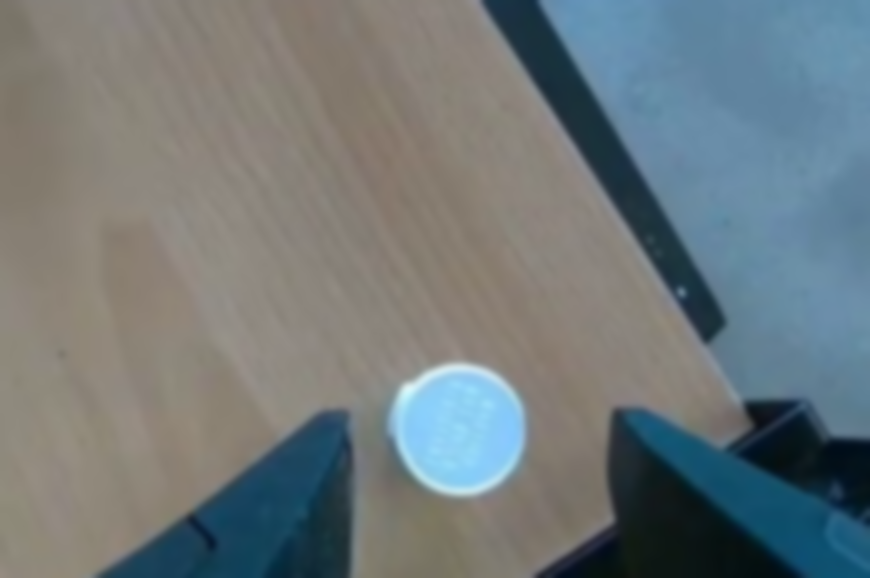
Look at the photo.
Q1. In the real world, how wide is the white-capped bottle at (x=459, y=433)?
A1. 27 mm

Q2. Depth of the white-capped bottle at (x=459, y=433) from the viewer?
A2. 165 mm

